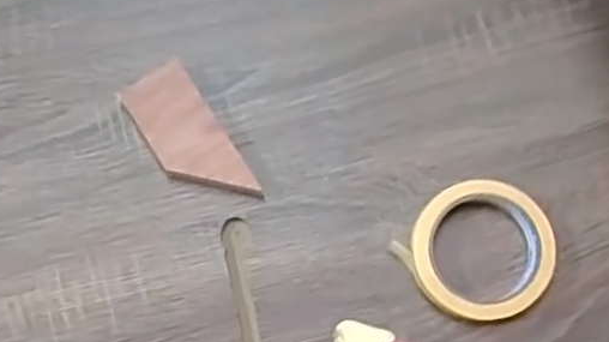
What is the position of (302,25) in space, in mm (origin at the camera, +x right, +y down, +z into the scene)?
(-2, -119, 647)

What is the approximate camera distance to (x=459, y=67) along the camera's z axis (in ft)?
2.09

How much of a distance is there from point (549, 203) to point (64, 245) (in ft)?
1.22

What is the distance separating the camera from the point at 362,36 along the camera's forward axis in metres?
0.65

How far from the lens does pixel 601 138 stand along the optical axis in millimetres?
628

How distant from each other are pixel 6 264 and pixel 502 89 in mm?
412

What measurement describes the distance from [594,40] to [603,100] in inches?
2.01

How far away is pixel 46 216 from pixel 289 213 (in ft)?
0.62

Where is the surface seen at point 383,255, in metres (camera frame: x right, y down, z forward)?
(0.059, 0.064, 0.599)

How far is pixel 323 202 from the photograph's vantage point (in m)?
0.61

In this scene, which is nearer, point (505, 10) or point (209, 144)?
point (209, 144)

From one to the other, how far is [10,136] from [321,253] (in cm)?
26.3

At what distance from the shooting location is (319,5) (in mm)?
652

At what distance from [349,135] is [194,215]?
13.7 centimetres

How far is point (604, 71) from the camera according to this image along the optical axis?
0.65 m

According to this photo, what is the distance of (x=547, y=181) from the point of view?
0.61 metres

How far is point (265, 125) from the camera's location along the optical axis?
0.62 metres

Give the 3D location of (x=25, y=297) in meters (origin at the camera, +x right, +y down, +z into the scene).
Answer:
(-0.212, 0.096, 0.579)

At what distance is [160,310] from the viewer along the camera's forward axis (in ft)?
1.91
